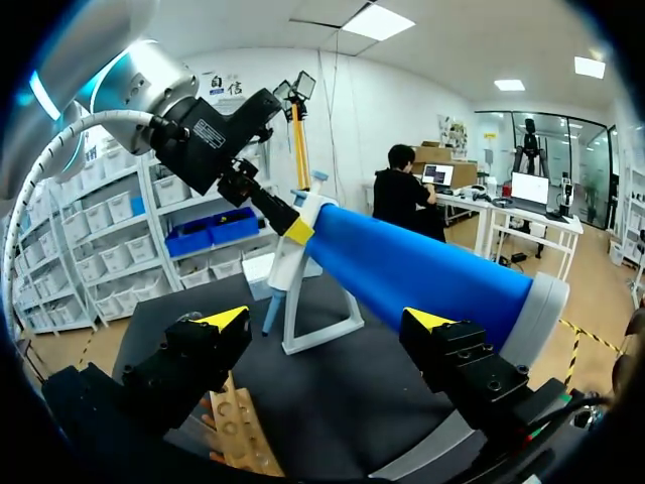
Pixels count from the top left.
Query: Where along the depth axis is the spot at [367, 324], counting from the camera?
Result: The depth is 40.1 centimeters.
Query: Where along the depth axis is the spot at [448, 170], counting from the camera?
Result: The depth is 168.6 centimeters.
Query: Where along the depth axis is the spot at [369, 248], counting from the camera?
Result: The depth is 16.4 centimeters.
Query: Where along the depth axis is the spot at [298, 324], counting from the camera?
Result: The depth is 42.7 centimeters.
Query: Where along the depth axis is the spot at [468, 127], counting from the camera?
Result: The depth is 372.7 centimeters.
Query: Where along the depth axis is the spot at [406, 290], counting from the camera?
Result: The depth is 12.9 centimeters.
